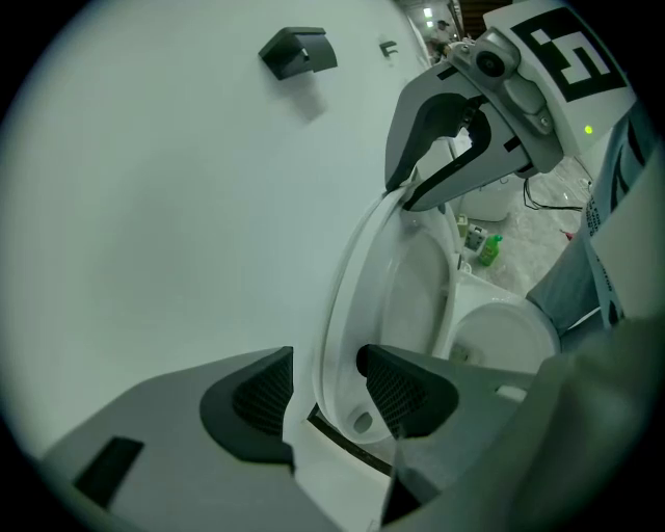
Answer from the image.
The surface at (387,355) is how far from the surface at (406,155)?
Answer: 13.5cm
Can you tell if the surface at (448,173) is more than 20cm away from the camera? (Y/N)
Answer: N
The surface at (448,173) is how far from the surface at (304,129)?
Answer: 44.3cm
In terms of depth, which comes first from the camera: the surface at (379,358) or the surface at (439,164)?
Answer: the surface at (379,358)
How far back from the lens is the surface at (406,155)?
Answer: 9.6cm
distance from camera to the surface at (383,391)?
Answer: 7.2cm
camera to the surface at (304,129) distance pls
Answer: 35.3cm
